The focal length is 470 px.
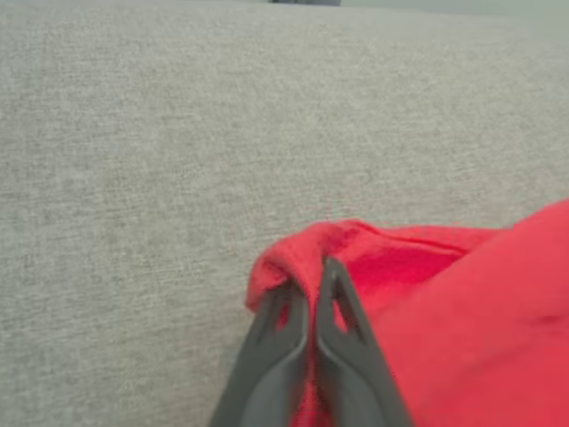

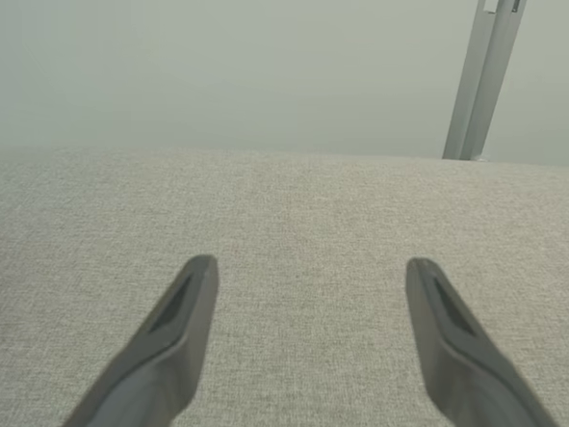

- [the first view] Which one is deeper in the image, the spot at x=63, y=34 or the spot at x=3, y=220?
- the spot at x=63, y=34
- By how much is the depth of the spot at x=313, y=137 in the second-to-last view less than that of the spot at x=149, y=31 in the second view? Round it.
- 0.49 m
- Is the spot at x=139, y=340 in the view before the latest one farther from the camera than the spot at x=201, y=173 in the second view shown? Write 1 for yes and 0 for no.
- 0
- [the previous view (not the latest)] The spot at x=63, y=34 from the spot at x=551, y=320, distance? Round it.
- 0.23 m
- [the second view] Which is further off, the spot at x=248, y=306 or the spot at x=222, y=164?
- the spot at x=222, y=164
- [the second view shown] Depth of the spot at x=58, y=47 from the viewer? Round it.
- 0.70 m
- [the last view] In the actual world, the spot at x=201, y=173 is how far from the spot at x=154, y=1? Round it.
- 0.39 m
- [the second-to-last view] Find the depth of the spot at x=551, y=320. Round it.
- 0.15 m
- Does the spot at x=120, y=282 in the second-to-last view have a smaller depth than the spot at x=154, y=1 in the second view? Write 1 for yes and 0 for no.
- 1
